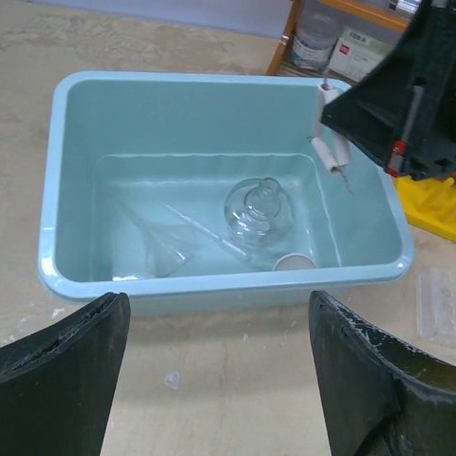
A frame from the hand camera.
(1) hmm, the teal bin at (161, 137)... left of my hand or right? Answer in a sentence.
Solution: Pretty sure it's left.
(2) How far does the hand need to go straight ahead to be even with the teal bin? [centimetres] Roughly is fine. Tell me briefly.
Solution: 28 centimetres from the fingertips.
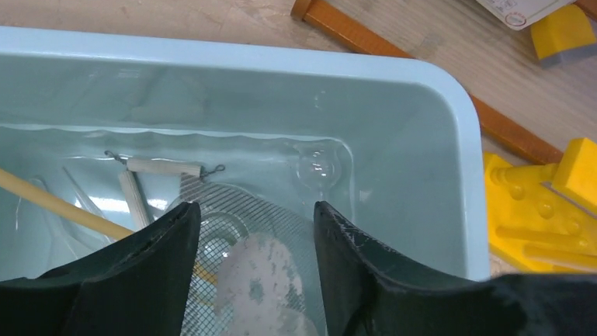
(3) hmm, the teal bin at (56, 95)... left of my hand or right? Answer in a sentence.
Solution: Pretty sure it's left.
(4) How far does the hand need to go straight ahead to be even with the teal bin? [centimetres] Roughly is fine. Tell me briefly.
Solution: 5 centimetres from the fingertips.
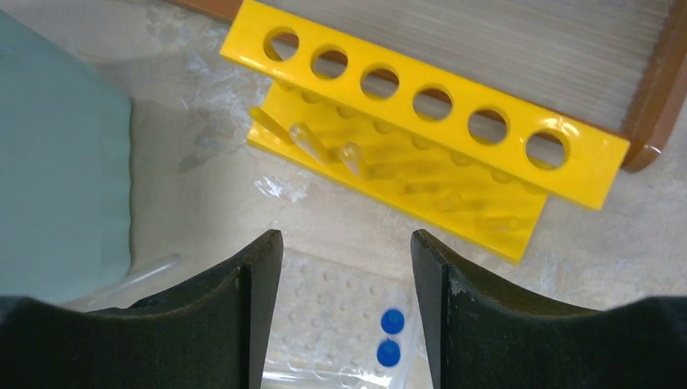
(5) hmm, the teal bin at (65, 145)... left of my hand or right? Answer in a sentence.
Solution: Pretty sure it's left.
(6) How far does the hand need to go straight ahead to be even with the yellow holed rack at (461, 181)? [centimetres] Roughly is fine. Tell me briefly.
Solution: 9 centimetres from the fingertips.
